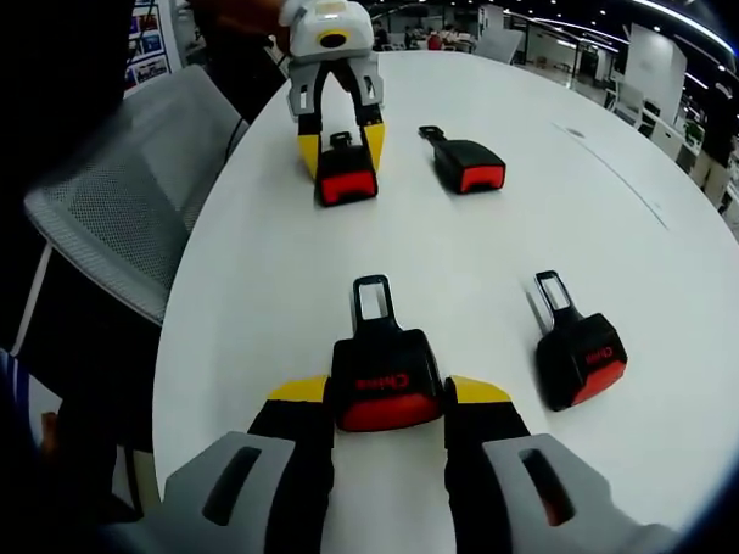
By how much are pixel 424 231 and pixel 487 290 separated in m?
0.07

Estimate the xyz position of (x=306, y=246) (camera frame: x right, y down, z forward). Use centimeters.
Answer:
(-5.1, -2.4, 20.3)

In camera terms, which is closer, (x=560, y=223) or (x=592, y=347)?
(x=592, y=347)

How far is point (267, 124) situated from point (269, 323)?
0.45 metres

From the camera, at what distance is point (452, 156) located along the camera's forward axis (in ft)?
0.70

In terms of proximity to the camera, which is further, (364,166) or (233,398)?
(364,166)

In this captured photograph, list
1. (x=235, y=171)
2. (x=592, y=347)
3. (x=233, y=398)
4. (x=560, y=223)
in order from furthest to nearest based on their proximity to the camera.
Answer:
(x=235, y=171) > (x=560, y=223) > (x=233, y=398) > (x=592, y=347)

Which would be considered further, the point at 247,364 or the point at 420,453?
the point at 247,364

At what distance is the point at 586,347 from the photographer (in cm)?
9.7

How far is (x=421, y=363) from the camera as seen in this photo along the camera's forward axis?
114 millimetres

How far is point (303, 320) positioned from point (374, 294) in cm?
4.9

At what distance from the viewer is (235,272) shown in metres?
0.20

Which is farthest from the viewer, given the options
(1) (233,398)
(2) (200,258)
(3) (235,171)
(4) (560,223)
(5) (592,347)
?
(3) (235,171)

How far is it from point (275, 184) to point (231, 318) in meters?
0.17

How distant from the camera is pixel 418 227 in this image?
0.665 feet

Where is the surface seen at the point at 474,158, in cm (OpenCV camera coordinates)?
(9.5, -10.7, 20.4)

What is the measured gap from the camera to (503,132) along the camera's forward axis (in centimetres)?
31.1

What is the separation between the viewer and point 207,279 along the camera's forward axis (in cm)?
19.6

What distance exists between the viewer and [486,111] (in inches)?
14.66

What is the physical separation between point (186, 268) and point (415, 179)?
0.804 feet

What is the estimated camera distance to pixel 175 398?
133 mm

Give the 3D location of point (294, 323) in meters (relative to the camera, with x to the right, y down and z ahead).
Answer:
(-0.050, 0.031, 0.163)

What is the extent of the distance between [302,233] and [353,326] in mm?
100
